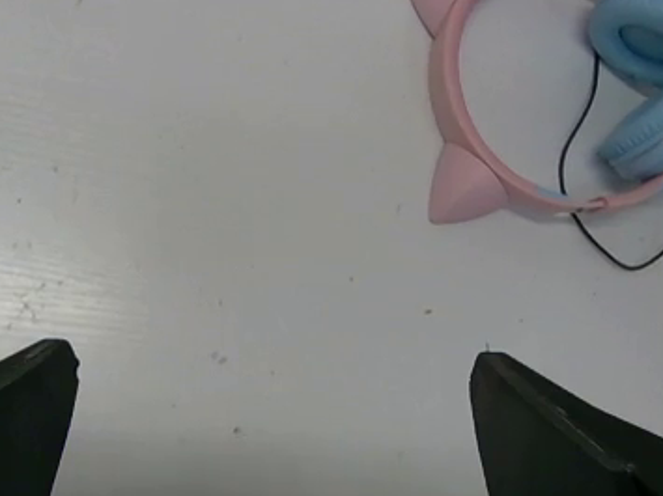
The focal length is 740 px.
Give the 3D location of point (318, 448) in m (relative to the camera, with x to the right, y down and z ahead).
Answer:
(-0.008, 0.113, 0.408)

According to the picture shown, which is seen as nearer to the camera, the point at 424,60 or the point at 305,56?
the point at 305,56

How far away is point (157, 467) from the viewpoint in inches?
14.80

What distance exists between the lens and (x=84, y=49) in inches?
15.70

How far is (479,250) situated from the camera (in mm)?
466

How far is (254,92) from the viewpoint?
0.430 m

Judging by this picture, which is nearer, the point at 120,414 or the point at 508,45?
the point at 120,414

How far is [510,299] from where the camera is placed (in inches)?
18.42

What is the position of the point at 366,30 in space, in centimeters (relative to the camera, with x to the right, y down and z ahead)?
(2.2, -13.5, 46.4)

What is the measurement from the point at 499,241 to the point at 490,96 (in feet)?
0.317

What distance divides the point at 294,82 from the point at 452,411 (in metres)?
0.218

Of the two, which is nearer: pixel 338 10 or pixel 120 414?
pixel 120 414

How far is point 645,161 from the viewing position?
0.461 metres

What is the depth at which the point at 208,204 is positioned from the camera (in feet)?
1.342

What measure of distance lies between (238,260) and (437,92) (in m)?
0.166

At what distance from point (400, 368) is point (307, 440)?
71mm

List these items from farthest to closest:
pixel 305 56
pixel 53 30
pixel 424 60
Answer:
pixel 424 60 → pixel 305 56 → pixel 53 30

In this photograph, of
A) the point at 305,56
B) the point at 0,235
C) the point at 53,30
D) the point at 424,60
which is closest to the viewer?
the point at 0,235

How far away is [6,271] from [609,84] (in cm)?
41.4

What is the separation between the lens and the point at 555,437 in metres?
0.101

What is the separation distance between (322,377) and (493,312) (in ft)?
0.397

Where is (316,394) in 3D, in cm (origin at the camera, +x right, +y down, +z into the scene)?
(-0.9, 8.3, 41.3)

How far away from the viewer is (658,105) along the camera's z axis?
17.92 inches
